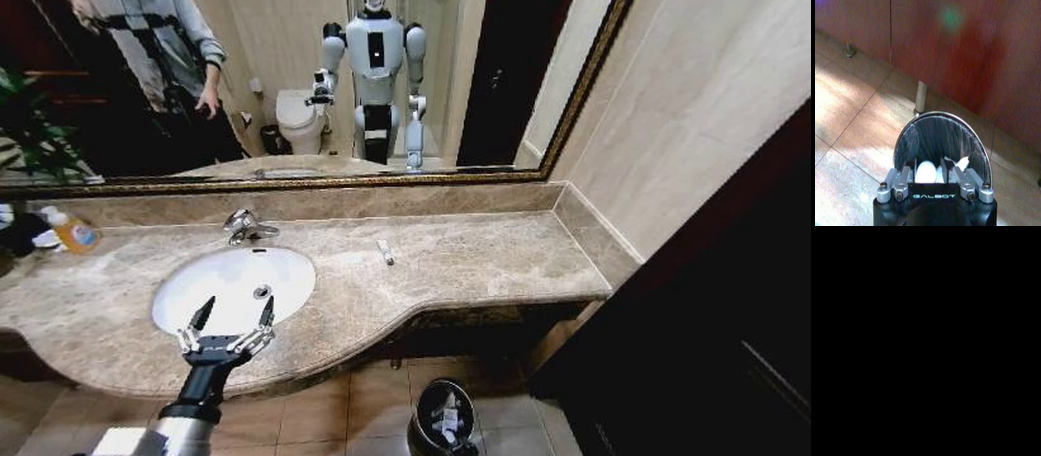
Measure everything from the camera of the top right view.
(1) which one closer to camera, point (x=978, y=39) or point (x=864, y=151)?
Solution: Point (x=978, y=39)
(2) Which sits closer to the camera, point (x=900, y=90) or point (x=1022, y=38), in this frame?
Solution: Point (x=1022, y=38)
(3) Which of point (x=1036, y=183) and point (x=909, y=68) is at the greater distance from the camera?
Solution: Point (x=1036, y=183)
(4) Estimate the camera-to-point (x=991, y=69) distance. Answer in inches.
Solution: 17.2 in
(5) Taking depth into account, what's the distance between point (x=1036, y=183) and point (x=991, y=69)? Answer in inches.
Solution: 18.4 in
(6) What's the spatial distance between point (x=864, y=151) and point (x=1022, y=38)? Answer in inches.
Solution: 22.3 in
